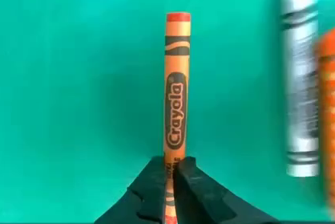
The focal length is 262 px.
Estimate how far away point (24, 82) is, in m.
0.108
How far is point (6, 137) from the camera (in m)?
0.113
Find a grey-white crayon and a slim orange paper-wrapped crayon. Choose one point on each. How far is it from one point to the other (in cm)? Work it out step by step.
Grey-white crayon: at (297, 80), depth ≈ 10.8 cm
Slim orange paper-wrapped crayon: at (174, 105), depth ≈ 9.5 cm
Offset across the image ≈ 5.4 cm
Depth offset = 10.8 - 9.5 = 1.3 cm
Total distance = sqrt(offset across the image^2 + depth offset^2) = sqrt(5.4^2 + 1.3^2) = 5.6 cm
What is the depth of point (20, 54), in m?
0.106
